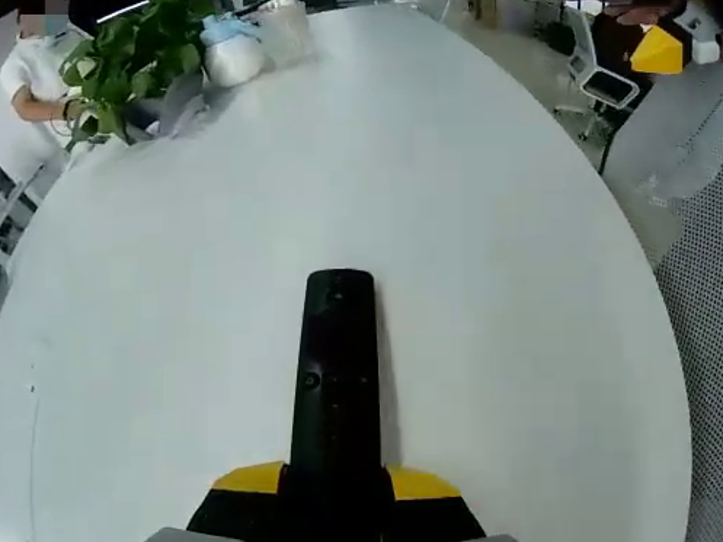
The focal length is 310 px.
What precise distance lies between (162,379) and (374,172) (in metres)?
0.223

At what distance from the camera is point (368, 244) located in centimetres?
20.1

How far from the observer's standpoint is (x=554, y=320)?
6.12 inches

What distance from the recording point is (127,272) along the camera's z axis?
0.749ft

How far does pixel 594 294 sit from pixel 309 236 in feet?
0.657

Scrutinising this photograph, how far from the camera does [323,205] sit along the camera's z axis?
228 mm

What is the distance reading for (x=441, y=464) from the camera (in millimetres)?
124

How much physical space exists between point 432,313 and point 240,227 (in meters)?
0.160

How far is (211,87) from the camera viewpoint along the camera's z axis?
17.52 inches

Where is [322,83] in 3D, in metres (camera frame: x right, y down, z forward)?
(-0.049, -0.267, 0.373)

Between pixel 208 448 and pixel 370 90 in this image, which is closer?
pixel 208 448

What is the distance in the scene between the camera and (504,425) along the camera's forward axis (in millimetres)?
130

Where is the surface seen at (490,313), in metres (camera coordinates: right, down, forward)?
(0.075, 0.022, 0.164)

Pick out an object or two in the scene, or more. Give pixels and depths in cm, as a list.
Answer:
- long black remote control [335,375]: 12.1 cm
- white table [176,302]: 19.8 cm

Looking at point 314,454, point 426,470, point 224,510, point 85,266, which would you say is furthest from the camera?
point 85,266

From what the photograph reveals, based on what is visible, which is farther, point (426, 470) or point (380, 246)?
point (380, 246)

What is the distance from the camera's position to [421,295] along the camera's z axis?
6.94 inches

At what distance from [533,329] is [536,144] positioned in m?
0.195
